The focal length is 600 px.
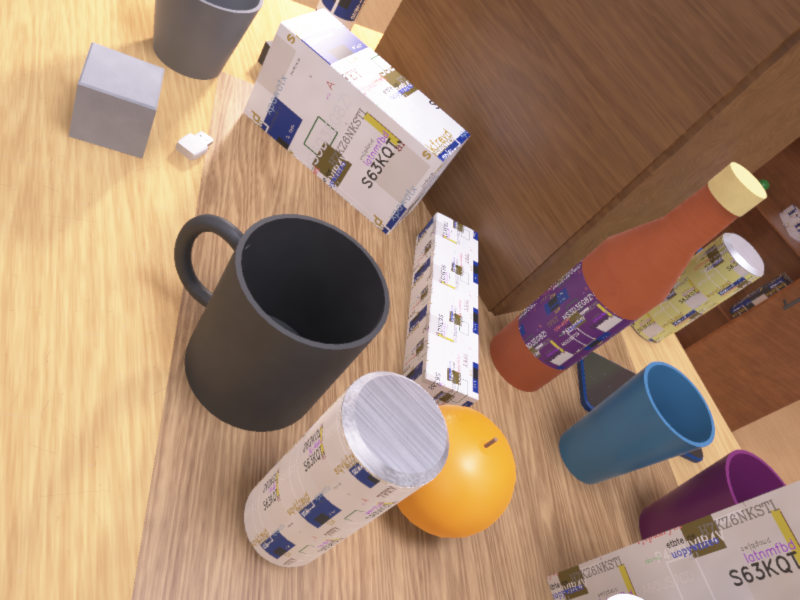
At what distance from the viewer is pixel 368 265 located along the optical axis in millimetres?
358

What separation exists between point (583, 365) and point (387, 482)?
366 mm

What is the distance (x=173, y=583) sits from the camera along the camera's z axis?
0.984 feet

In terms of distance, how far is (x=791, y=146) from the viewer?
7.023 ft

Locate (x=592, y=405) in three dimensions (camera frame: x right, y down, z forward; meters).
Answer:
(0.170, 0.093, 0.535)

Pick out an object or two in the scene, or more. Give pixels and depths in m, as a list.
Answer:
- box [352, 118]: 0.490 m
- plug [194, 145]: 0.469 m

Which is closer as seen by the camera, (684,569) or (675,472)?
(684,569)

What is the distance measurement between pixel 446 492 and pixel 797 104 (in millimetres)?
379

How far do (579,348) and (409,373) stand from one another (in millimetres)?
134

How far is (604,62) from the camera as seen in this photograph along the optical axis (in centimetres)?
43.8

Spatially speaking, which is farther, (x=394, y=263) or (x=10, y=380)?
(x=394, y=263)

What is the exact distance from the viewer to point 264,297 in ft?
1.321

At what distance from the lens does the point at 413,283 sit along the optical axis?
1.686ft

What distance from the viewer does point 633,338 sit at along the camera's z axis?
651mm

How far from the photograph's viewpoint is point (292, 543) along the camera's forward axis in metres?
0.302

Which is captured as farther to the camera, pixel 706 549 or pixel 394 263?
pixel 394 263

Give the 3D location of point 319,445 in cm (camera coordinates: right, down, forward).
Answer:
(-3.5, 6.3, 26.1)

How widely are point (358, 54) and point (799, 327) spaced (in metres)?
1.901
